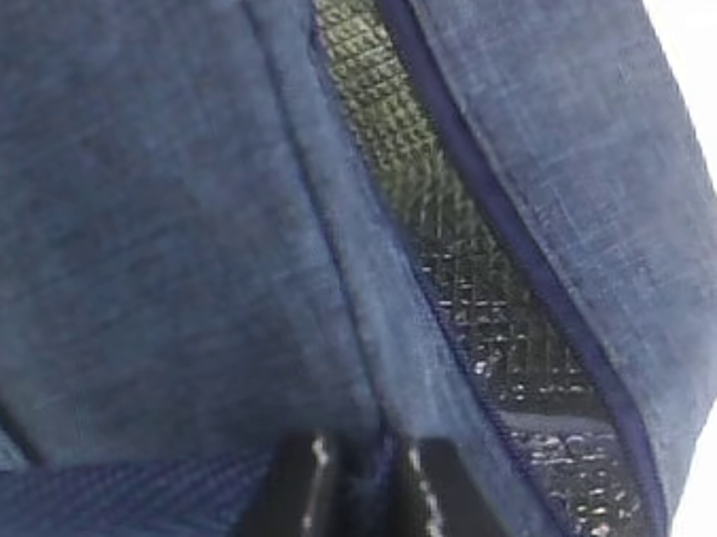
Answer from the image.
What's the depth to point (117, 495), in inches?
4.6
Find the depth of point (389, 378). Measure in inches.
4.3
Distance between point (348, 247) and point (389, 378) please
Measure in inches.
0.6
